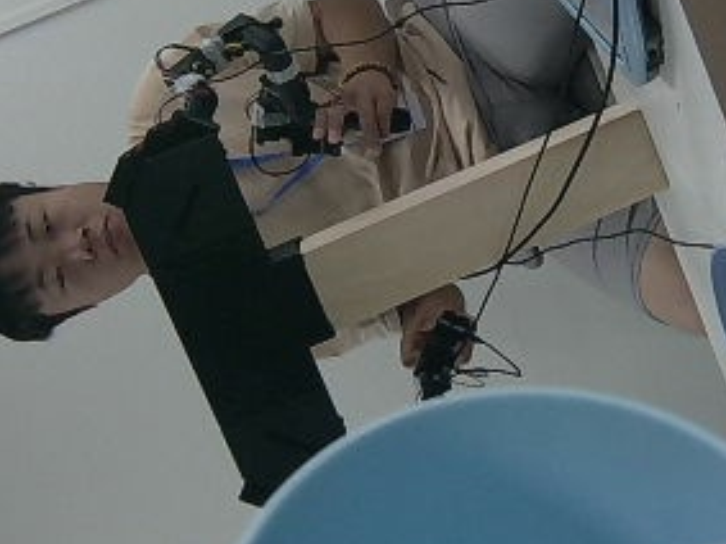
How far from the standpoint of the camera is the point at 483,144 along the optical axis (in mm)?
1604

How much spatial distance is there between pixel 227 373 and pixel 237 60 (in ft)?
1.227

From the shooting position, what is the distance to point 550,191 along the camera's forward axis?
4.121 feet

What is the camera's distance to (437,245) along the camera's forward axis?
1269mm

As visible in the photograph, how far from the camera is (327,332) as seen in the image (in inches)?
50.33

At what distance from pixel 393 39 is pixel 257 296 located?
0.585 m

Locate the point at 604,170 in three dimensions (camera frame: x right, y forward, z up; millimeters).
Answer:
(257, 1253, 107)

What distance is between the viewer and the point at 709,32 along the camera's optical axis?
619 mm

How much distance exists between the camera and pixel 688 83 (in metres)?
1.045

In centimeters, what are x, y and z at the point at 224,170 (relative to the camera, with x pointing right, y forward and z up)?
(-14.3, 124.4, 10.5)

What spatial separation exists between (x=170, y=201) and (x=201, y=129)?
82 mm

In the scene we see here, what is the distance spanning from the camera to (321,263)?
4.156ft

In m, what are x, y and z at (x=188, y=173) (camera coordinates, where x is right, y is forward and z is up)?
(-0.179, 1.241, 0.102)

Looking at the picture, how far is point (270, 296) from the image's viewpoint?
126.6 centimetres

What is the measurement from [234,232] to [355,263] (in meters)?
0.130

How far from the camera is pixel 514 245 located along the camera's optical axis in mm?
1270
